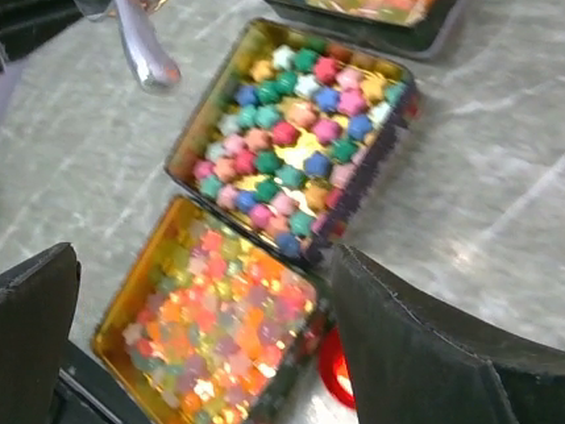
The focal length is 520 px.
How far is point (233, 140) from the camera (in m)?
0.496
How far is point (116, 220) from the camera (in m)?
0.578
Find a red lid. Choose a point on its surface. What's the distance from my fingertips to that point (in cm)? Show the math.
Where the fingertips would meet: at (202, 257), depth ≈ 14.9 cm
Red lid: at (332, 360), depth ≈ 39.4 cm
Ahead = object depth - fingertip depth = 39.4 - 14.9 = 24.5 cm
Right of the fingertips ≈ 9.1 cm
Down from the fingertips ≈ 10.9 cm
Straight-line distance = √(ahead² + right² + down²) = √(24.5² + 9.1² + 10.9²) = 28.3 cm
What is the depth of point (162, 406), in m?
0.446
